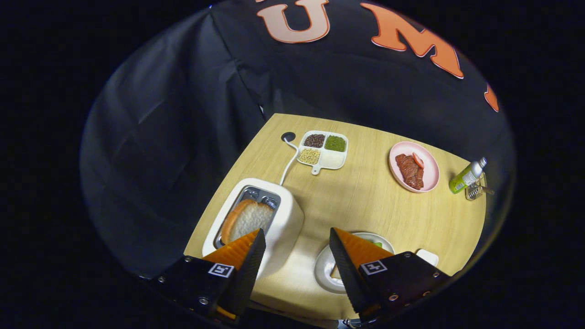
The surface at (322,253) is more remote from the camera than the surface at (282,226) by 7.3 cm.
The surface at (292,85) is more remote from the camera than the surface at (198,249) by 29.3 cm.
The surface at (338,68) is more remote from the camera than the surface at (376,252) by 34.5 cm.
